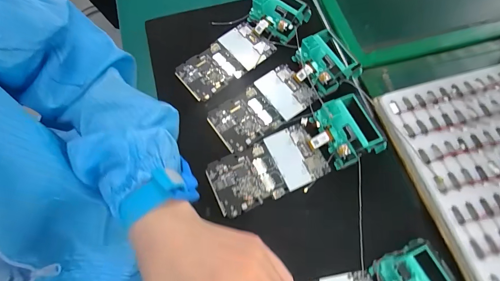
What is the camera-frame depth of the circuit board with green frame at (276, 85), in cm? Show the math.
Opposite edges: (215, 132), (345, 47)
True size across the view ≈ 19.5 cm
Apparent size = √((345 − 215)² + (132 − 47)²) = 155 px
Focal length ≈ 310 px
Distance from the camera = focal length × true size ÷ apparent size = 310 × 19.5 ÷ 155 = 39.0 cm
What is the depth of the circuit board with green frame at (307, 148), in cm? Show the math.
Opposite edges: (215, 198), (371, 117)
True size across the view ≈ 20.0 cm
Apparent size = √((371 − 215)² + (198 − 117)²) = 176 px
Distance from the camera = focal length × true size ÷ apparent size = 310 × 20.0 ÷ 176 = 35.2 cm
